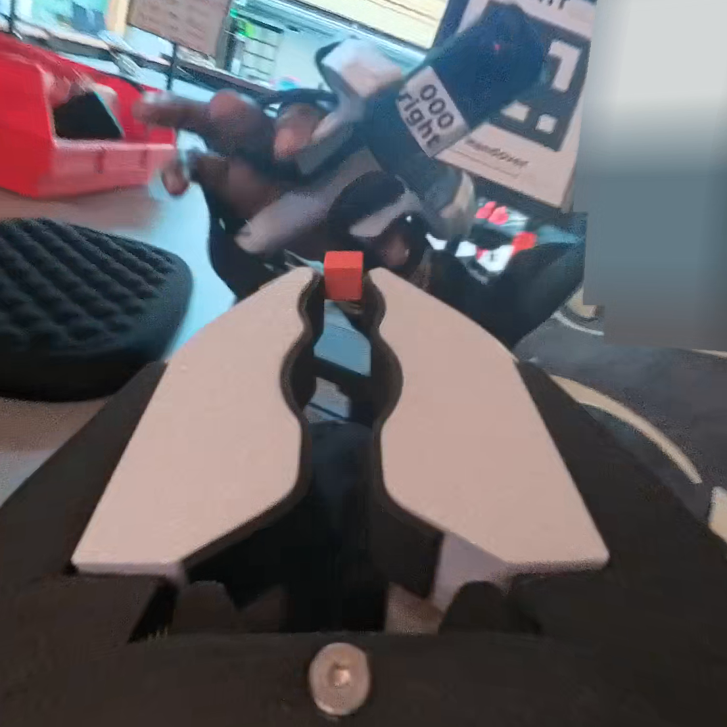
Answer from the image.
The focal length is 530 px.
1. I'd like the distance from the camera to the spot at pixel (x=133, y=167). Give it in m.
0.509 m.
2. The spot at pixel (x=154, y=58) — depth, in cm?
Somewhere near 365.7 cm.
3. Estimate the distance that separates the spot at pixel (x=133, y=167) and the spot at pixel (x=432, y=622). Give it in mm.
Best guess: 500 mm.
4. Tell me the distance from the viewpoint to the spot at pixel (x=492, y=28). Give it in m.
0.246 m.
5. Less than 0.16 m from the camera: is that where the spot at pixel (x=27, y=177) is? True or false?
False.
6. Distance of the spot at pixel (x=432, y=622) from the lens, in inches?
7.3 in.
